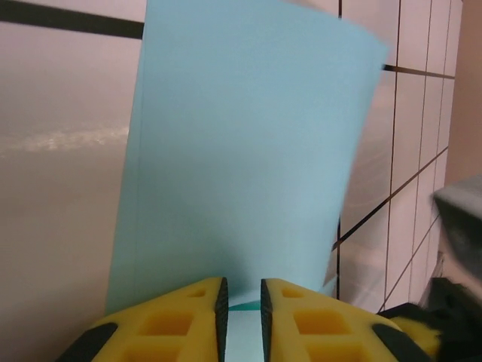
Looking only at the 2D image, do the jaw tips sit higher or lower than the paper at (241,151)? lower
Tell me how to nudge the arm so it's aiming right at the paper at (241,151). 0.0 inches left and 1.4 inches up
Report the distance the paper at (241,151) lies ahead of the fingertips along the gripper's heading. 1.1 inches
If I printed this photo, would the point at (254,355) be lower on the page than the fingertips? yes
